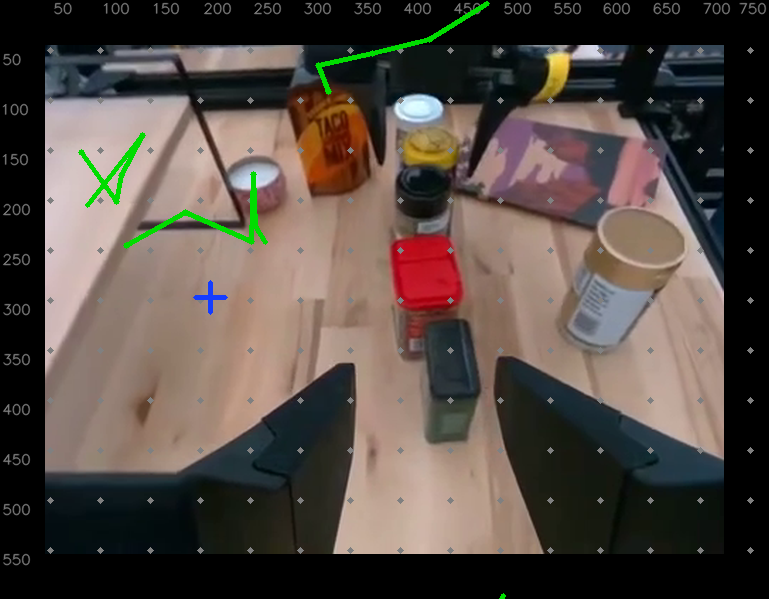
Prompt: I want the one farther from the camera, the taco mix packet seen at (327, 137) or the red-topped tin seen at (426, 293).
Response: The taco mix packet

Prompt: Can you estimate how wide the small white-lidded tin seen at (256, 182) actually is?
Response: 0.054 m

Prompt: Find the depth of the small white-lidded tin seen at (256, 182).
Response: 0.475 m

